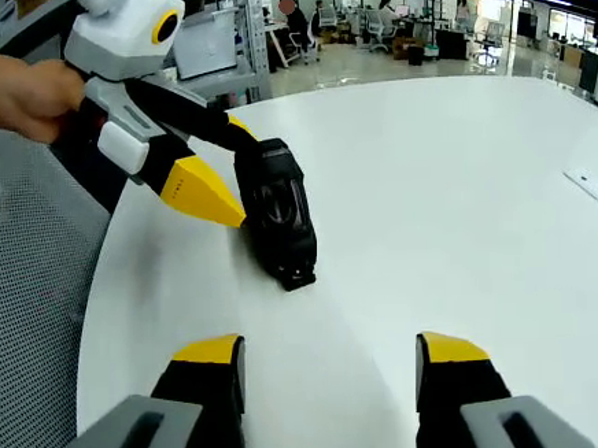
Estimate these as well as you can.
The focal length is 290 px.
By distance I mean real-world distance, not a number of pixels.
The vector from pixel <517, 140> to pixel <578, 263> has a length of 0.251 m.
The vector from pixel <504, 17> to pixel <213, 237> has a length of 6.810 m.
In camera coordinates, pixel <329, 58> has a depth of 4.128 m.
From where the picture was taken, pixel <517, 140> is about 0.337 m away.
